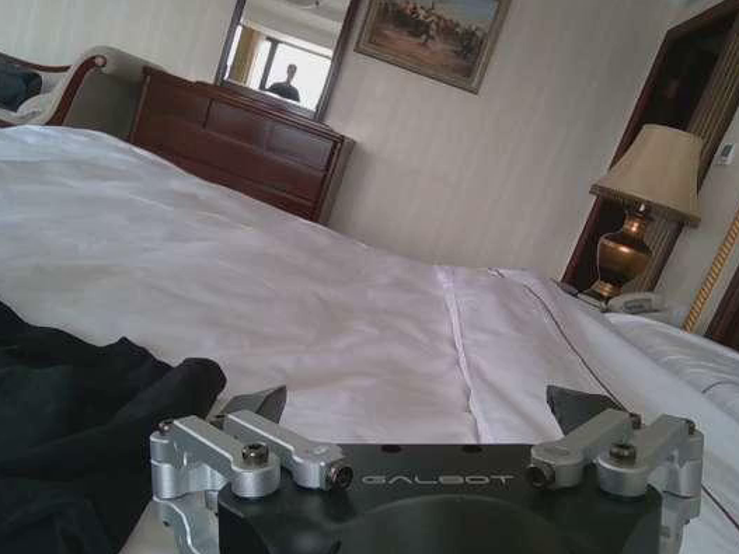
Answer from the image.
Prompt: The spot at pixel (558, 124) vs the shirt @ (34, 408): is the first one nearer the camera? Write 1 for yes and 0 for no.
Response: 0

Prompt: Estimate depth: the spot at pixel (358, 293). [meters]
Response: Its depth is about 0.972 m.

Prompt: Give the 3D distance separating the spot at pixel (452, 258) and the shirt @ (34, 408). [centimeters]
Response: ~331.0 cm

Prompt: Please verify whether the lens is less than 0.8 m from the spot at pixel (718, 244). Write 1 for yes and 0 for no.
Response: 0

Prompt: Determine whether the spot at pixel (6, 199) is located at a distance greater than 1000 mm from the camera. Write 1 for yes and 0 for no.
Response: 0

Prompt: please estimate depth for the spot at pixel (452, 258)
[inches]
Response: The camera is 140.4 in from the spot at pixel (452, 258).

